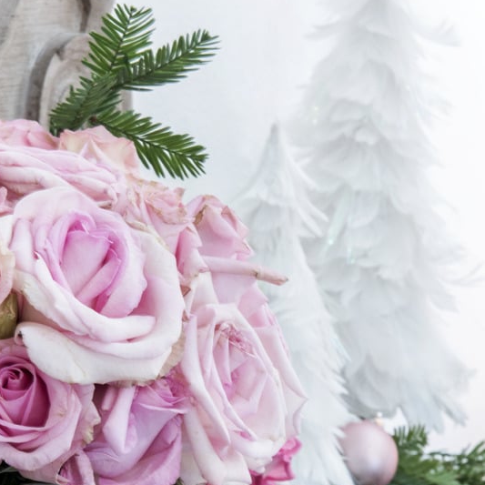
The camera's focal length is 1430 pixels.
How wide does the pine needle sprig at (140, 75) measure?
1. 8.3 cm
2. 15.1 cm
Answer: 1. 8.3 cm
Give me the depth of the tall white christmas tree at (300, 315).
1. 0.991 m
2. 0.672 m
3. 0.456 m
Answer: 1. 0.991 m
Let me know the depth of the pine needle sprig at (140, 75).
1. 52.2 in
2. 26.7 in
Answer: 2. 26.7 in
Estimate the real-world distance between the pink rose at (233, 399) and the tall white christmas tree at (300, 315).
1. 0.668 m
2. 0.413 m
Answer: 2. 0.413 m
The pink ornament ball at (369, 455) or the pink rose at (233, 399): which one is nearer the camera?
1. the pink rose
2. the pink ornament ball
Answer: 1. the pink rose
